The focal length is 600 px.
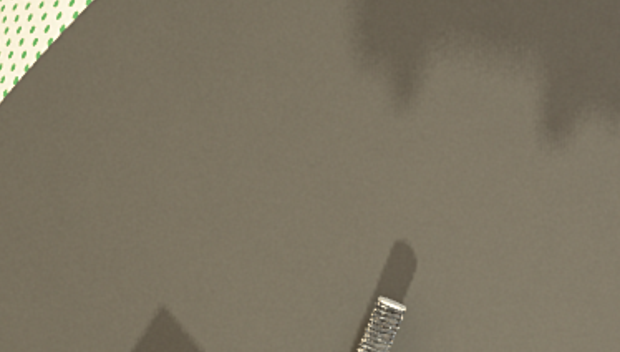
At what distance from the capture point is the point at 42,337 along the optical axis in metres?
0.269

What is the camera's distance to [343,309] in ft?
0.663

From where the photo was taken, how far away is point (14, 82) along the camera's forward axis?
4.707ft

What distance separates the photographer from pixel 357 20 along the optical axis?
0.732 feet

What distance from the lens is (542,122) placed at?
0.185 m

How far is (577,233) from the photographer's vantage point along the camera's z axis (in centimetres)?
17.3

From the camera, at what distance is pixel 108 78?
0.277 meters

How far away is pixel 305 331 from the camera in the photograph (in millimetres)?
207

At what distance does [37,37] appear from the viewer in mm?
1426
